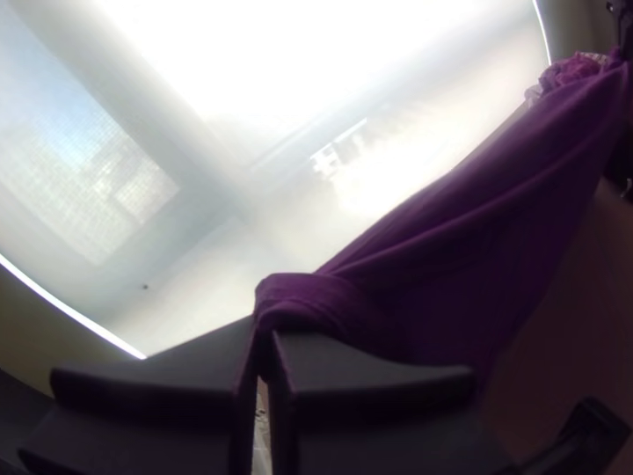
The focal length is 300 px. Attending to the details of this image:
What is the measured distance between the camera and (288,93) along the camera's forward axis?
611 millimetres

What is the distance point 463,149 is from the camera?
2.304 feet

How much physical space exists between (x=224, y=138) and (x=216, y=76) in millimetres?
140

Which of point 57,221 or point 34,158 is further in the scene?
point 57,221

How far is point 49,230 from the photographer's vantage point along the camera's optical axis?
53.6 cm

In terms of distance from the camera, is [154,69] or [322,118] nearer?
[154,69]

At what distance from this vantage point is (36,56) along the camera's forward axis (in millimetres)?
335

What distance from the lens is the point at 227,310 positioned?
33.79 inches

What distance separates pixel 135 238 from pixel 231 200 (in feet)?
0.85

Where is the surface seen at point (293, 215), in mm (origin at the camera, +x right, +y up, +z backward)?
(-59, 57, -773)

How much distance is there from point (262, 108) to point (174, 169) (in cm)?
23.5

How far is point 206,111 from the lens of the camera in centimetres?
56.6

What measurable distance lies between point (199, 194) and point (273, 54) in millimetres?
360

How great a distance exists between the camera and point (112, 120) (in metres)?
0.49

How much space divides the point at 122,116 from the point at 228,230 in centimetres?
37.6

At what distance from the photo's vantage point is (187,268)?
742 mm

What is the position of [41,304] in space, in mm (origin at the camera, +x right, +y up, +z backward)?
(-801, -203, -607)

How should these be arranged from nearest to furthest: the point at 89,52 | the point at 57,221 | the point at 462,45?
the point at 89,52 < the point at 57,221 < the point at 462,45

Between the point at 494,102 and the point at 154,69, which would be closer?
the point at 154,69

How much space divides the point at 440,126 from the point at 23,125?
107.0cm

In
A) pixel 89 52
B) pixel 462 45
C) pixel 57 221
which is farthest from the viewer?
pixel 462 45

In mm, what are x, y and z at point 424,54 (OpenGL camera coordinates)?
(306, 475, -661)

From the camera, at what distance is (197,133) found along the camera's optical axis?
582 millimetres
